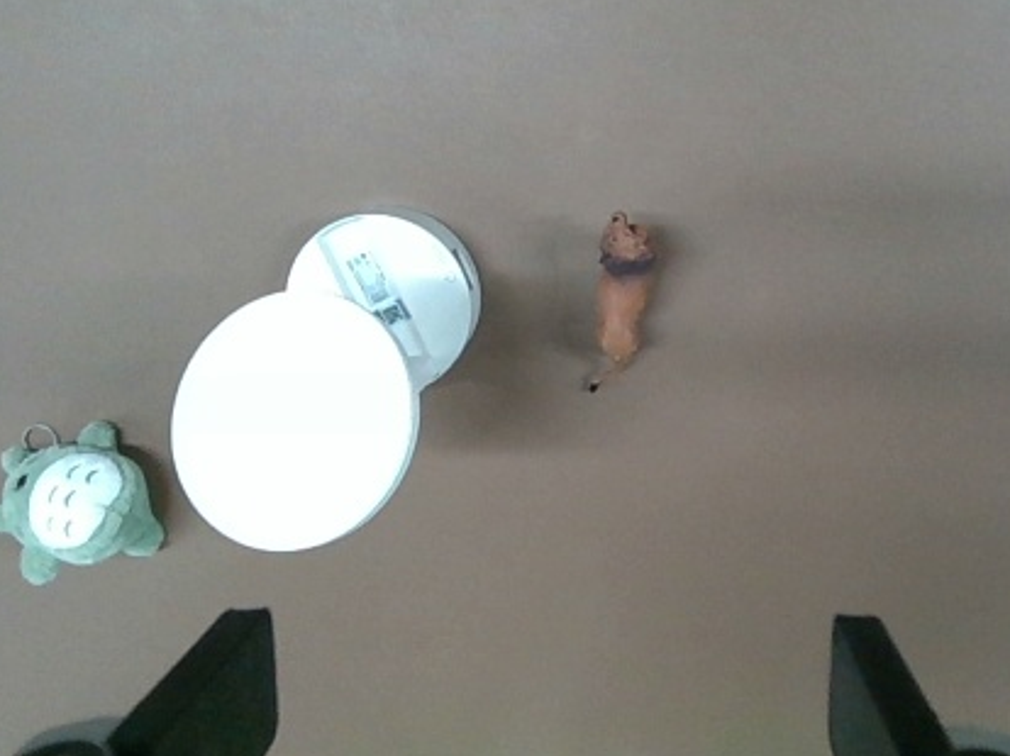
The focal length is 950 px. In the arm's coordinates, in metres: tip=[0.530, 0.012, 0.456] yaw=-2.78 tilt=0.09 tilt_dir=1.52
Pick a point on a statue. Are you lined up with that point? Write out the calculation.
Statue: at (620, 301)
Where the gripper would land: (623, 300)
Gap right in the picture ~ -0.002 m
Gap up in the picture ~ 0.000 m
Picture right, in the arm's axes = (cos(yaw), sin(yaw)) = (cos(-2.78), sin(-2.78)) = (-0.935, -0.354)
Picture up, in the arm's axes = (-sin(yaw), cos(yaw)) = (0.354, -0.935)
Move = gap right * picture right + gap up * picture up = -0.002 * (-0.935, -0.354) + 0.000 * (0.354, -0.935) = (0.002, 0.001) m
Target = tip + move = (0.530, 0.012) + (0.002, 0.001) = (0.532, 0.013) m
Length of the move = sqrt(0.002**2 + 0.001**2) = 0.002 m
Lined up (within 0.02 m)? 0.002 < 0.02, so yes
